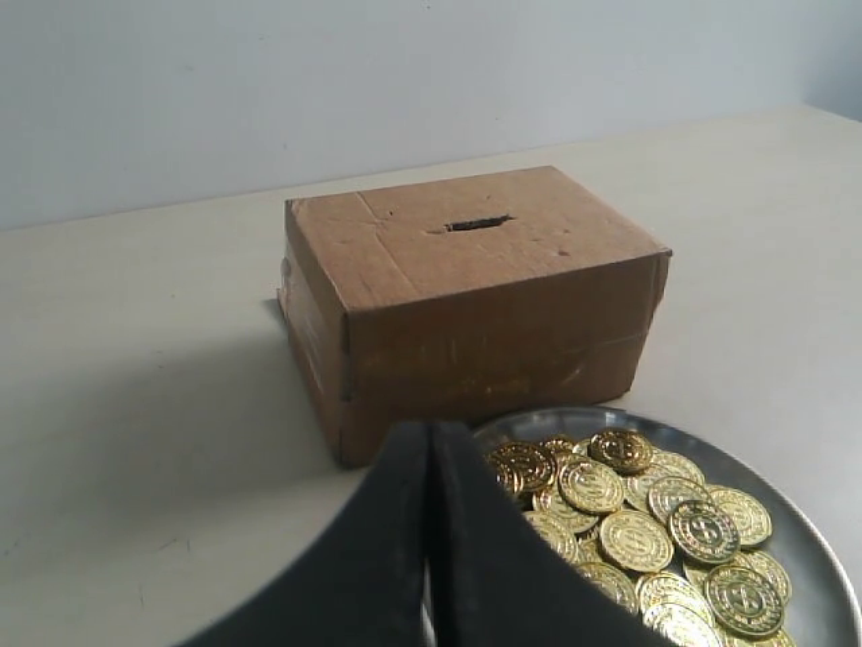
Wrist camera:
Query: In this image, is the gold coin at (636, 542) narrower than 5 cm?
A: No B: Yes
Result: B: Yes
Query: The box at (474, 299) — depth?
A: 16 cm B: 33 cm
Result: B: 33 cm
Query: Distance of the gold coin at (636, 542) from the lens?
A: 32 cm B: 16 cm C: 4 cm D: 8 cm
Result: A: 32 cm
